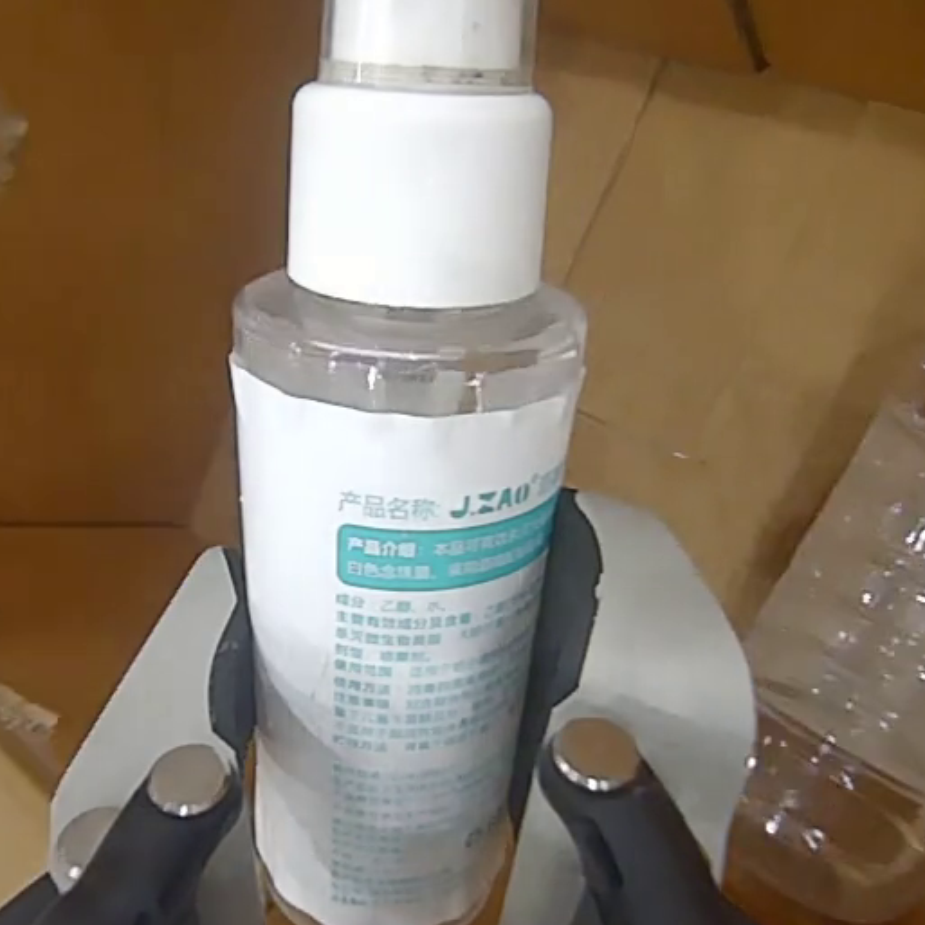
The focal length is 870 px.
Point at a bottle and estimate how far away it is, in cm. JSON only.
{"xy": [404, 374], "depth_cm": 8.7}
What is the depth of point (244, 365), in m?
0.095
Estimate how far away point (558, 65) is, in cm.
27.6
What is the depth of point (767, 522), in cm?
25.2
